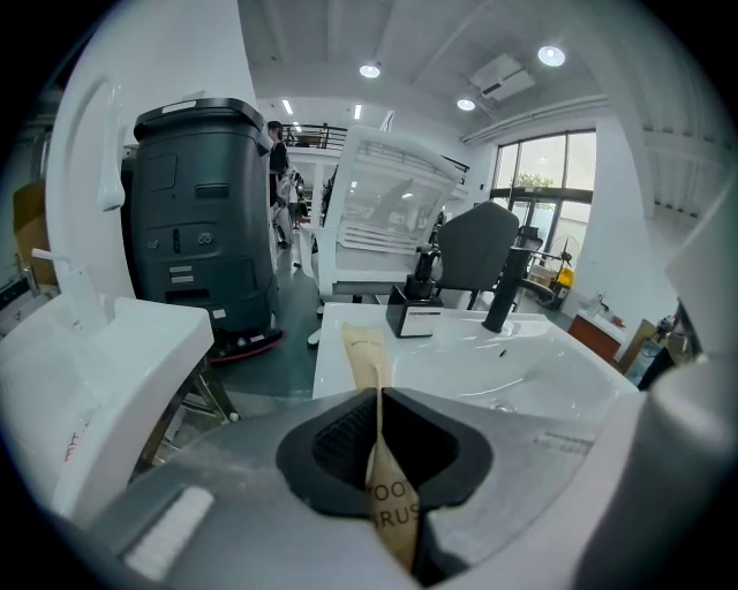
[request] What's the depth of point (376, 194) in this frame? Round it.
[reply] 50 cm
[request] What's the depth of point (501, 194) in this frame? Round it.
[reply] 387 cm
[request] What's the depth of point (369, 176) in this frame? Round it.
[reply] 46 cm
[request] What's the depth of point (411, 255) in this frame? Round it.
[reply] 70 cm
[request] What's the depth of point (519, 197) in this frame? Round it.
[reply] 335 cm
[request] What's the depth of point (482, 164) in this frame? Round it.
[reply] 390 cm
